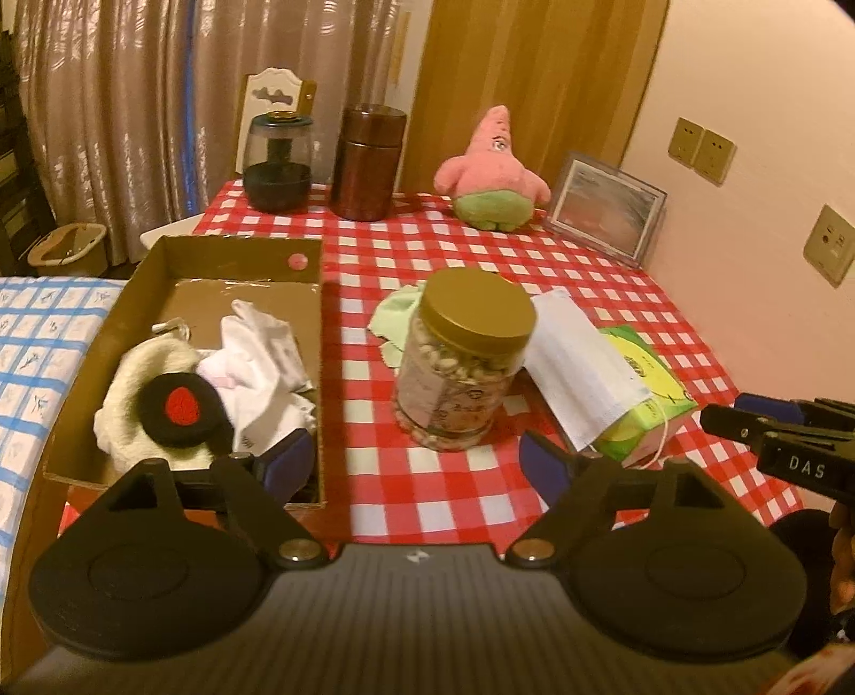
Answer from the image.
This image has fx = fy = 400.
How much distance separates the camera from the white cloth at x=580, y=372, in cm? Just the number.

36.6

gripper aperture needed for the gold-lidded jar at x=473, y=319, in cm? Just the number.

9.1

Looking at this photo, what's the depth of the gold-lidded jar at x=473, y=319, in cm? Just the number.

28.9

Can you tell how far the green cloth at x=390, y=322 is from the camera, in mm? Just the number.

477

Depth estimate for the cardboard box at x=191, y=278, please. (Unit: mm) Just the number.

464

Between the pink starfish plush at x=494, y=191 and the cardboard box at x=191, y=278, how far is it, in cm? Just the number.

51.3

